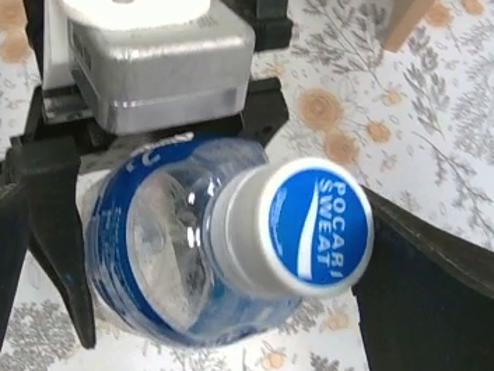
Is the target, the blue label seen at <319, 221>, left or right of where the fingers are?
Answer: right
